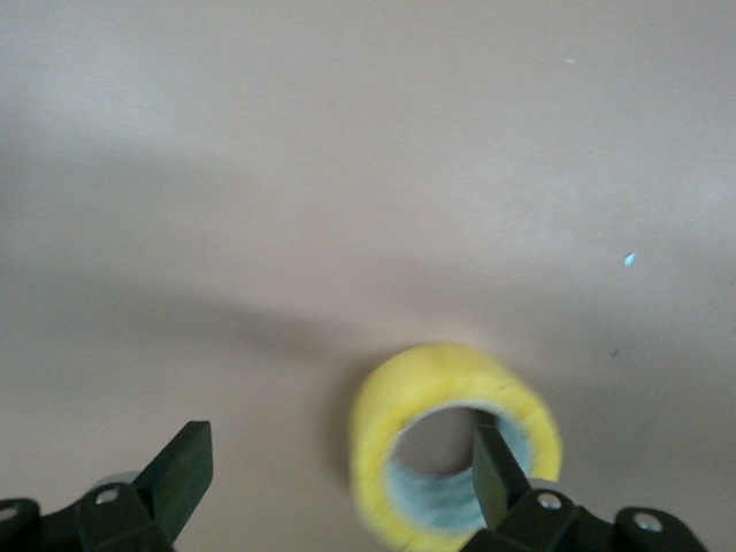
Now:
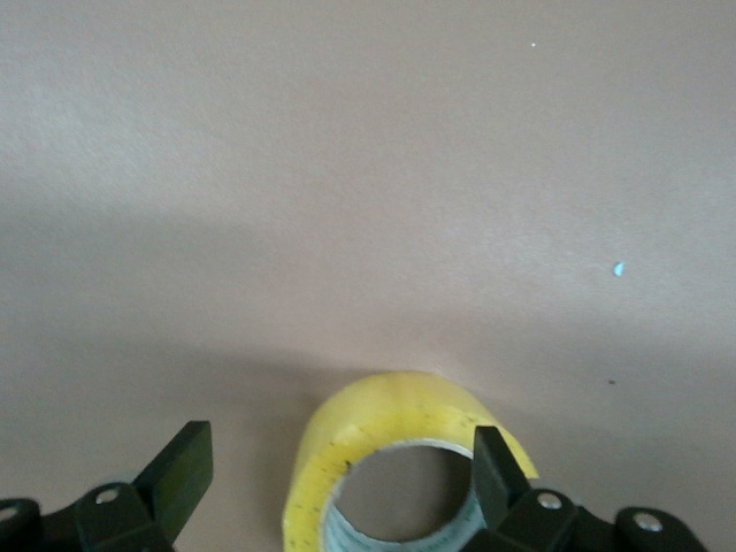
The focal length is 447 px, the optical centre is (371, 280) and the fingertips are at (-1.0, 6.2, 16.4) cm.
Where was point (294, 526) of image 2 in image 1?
[361, 467]
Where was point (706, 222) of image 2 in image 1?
[708, 220]
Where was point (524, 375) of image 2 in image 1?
[544, 346]
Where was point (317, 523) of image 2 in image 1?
[379, 465]
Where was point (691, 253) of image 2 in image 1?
[693, 247]
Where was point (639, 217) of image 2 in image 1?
[648, 215]
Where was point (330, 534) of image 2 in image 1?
[390, 472]
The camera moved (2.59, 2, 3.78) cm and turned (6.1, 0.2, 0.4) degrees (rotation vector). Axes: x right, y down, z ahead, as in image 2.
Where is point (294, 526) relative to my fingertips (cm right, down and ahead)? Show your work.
In image 1: (361, 467)
Lens distortion: small
With the camera's turn undone = (361, 467) rotated by (-6.1, -0.2, -0.4) degrees = (360, 526)
Parallax in x = 360 - 294 = 66 px
Pixels from centre = 360 - 371 = -11 px
Depth = (focal length * move right - pixels from centre * move ahead) / parallax = (447 * 2.59 - (-11) * 3.78) / 66 = (1157.73 - (-41.58)) / 66 = 1199.31 / 66 = 18.2 cm
Right of the camera = (x - centre x) * depth / focal length = (294 - 371) * 18.2 / 447 = -3.1 cm
Down from the camera = (y - centre y) * depth / focal length = (526 - 280) * 18.2 / 447 = 10.0 cm
From the fingertips = (right, down, depth) - fingertips = (-3.1, 10.0, 18.2) - (-1.0, 6.2, 16.4) = (-2.1, 3.8, 1.8) cm
Would closing now pinch that exact spot? no
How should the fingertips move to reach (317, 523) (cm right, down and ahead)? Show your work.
In image 1: (379, 465)
Lens distortion: small
With the camera's turn undone = (379, 465) rotated by (-6.1, -0.2, -0.4) degrees = (379, 523)
Parallax in x = 379 - 317 = 62 px
Pixels from centre = 379 - 371 = 8 px
Depth = (focal length * move right - pixels from centre * move ahead) / parallax = (447 * 2.59 - 8 * 3.78) / 62 = (1157.73 - 30.24) / 62 = 1127.49 / 62 = 18.2 cm
Right of the camera = (x - centre x) * depth / focal length = (317 - 371) * 18.2 / 447 = -2.2 cm
Down from the camera = (y - centre y) * depth / focal length = (523 - 280) * 18.2 / 447 = 9.9 cm
From the fingertips = (right, down, depth) - fingertips = (-2.2, 9.9, 18.2) - (-1.0, 6.2, 16.4) = (-1.2, 3.7, 1.8) cm
Would closing now pinch that exact spot? no
